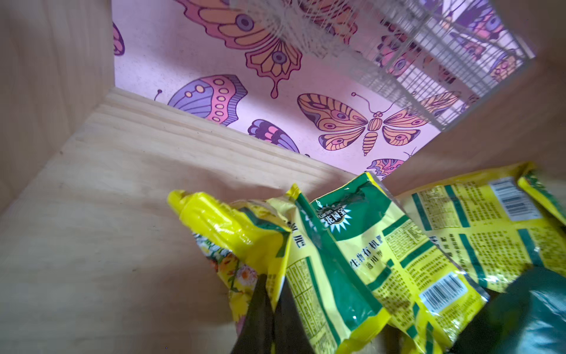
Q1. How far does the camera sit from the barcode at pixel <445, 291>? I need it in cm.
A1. 16.6 centimetres

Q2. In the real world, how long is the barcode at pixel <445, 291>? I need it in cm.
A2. 3.7 centimetres

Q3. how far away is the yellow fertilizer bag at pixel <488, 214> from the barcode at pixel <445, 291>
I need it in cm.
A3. 8.0 centimetres

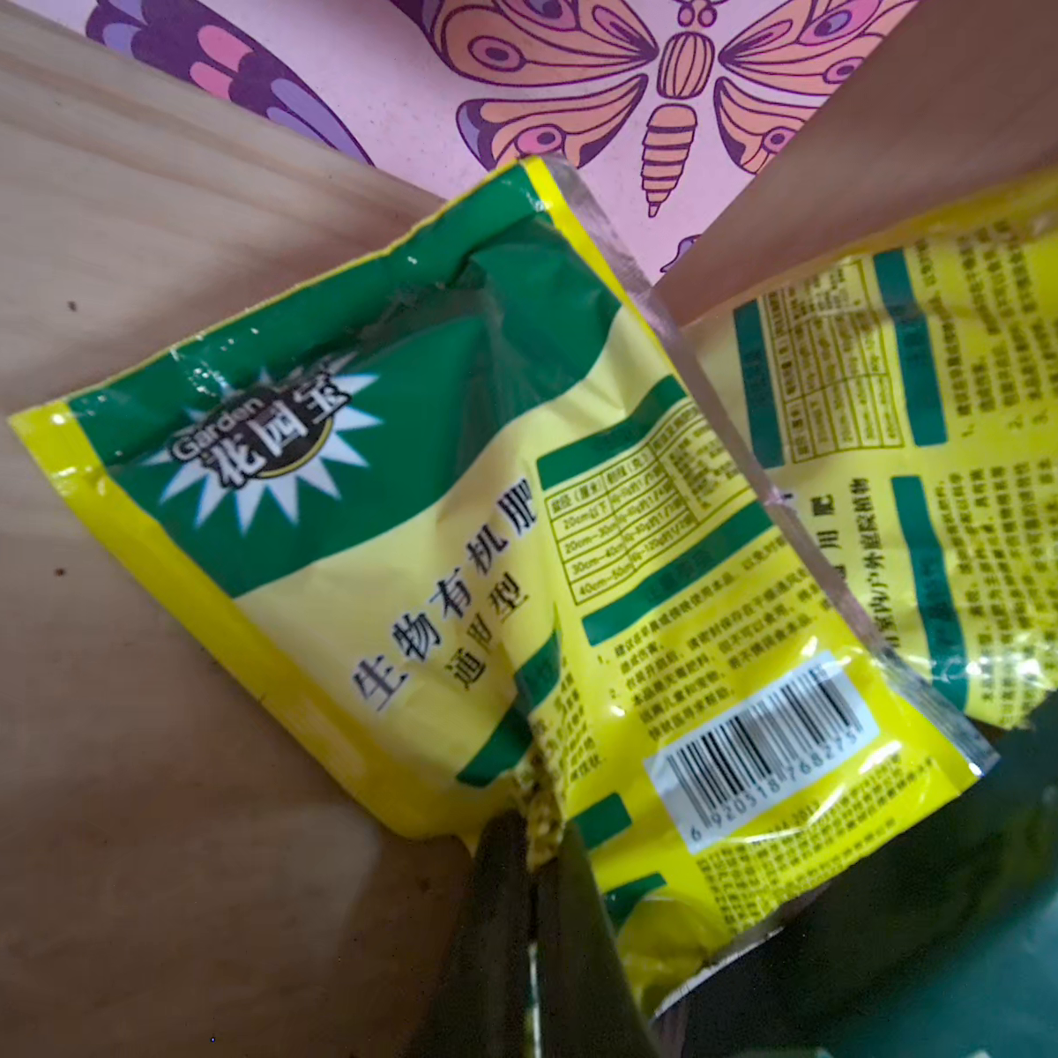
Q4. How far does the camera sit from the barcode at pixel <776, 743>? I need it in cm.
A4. 9.1 centimetres

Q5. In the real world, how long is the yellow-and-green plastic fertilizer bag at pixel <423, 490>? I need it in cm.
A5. 12.0 centimetres

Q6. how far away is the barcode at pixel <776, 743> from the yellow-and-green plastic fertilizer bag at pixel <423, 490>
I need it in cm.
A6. 6.5 centimetres

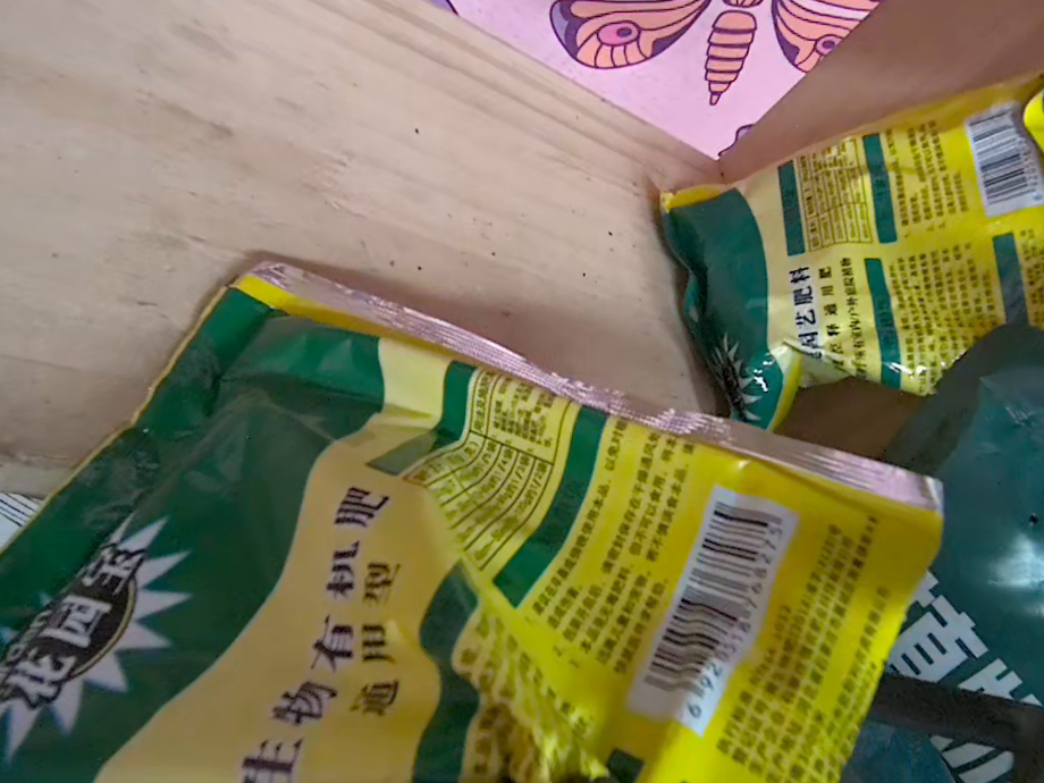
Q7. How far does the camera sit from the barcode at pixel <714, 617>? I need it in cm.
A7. 11.5 centimetres

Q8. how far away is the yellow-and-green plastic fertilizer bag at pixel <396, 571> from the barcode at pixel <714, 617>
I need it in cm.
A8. 4.8 centimetres

